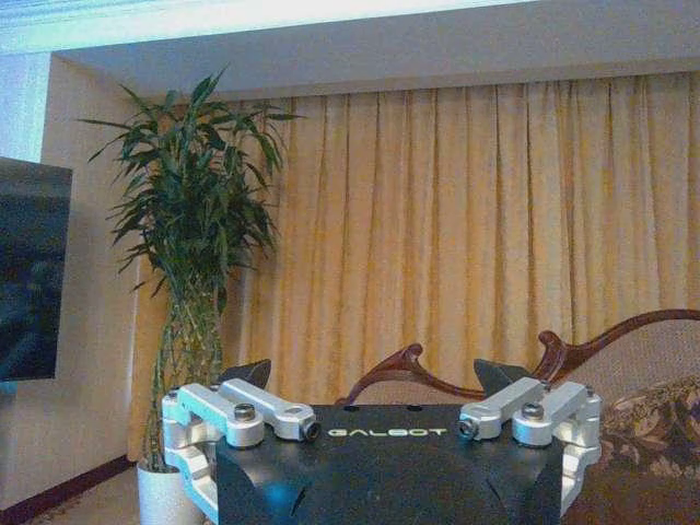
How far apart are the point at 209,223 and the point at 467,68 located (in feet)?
5.013

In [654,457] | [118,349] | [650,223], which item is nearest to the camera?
[654,457]

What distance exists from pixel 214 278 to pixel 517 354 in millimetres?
1580

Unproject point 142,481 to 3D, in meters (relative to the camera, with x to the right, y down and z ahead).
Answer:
(-0.878, 0.899, 1.792)

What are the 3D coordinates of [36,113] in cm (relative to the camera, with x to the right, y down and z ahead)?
(-155.5, -76.3, 210.6)

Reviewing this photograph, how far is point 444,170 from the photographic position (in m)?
2.469

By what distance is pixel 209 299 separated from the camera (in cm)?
200.6

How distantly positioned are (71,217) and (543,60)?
2561 mm

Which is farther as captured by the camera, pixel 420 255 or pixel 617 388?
pixel 420 255

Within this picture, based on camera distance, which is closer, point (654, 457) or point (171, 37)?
point (654, 457)

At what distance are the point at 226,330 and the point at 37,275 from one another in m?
1.022

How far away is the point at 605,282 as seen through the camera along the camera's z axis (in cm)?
228.4

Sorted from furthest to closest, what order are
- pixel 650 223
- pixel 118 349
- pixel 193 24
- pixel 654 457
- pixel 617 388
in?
pixel 118 349 → pixel 650 223 → pixel 193 24 → pixel 617 388 → pixel 654 457

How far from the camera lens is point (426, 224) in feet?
8.028

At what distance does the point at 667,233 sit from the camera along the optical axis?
2228 mm

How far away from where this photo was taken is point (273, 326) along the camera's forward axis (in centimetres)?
256.8

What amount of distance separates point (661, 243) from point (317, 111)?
206.1 cm

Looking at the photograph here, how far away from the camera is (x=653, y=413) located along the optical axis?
4.759 feet

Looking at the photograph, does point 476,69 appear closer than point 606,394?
No

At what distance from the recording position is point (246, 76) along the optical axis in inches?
92.73

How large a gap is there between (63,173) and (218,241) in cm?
78.2

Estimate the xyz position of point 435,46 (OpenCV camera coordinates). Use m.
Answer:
(0.396, -1.046, 2.022)

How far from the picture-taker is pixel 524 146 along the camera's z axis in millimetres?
2379
